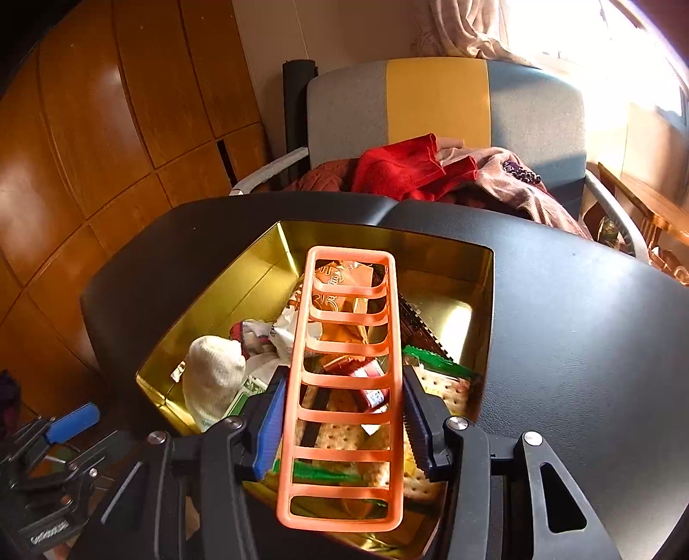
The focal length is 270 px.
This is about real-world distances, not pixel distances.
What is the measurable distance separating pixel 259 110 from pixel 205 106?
0.394m

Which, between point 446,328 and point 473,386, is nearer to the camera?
point 473,386

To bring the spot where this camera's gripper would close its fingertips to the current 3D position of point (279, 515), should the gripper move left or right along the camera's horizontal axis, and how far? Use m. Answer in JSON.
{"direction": "left", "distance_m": 0.025}

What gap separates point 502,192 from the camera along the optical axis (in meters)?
0.463

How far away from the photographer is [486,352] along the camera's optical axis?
0.543 ft

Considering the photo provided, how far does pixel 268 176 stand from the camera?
2.874ft

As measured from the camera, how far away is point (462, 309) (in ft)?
0.835

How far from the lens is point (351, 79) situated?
767mm

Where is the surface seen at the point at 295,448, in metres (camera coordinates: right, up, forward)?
(-0.019, -0.058, 0.092)

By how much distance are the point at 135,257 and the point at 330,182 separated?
61.9 centimetres

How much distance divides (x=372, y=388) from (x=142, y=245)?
83.4 cm

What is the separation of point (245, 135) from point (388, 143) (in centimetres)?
88.0

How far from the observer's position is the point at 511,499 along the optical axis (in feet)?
0.171

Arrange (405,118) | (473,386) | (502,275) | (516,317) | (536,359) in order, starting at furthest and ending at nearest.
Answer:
(405,118)
(502,275)
(516,317)
(536,359)
(473,386)

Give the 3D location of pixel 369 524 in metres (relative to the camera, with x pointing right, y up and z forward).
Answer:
(0.009, -0.082, 0.072)

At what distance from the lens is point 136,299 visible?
0.408 m

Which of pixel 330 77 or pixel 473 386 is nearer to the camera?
pixel 473 386

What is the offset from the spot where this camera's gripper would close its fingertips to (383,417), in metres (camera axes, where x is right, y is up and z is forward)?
(0.015, -0.011, -0.028)

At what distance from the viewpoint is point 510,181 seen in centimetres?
47.6

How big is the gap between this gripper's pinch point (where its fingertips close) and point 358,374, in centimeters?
3.6

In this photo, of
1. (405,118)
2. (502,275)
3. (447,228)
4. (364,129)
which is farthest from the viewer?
(364,129)

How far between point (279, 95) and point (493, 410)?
64.52 inches

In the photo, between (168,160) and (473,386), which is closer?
(473,386)

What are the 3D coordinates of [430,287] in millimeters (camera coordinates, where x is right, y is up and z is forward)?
(95, 17, 281)

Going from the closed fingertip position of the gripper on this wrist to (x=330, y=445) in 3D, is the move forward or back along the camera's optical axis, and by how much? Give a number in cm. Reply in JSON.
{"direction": "forward", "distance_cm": 2.4}

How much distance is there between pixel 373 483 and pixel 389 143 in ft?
3.319

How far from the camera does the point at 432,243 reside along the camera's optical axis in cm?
26.9
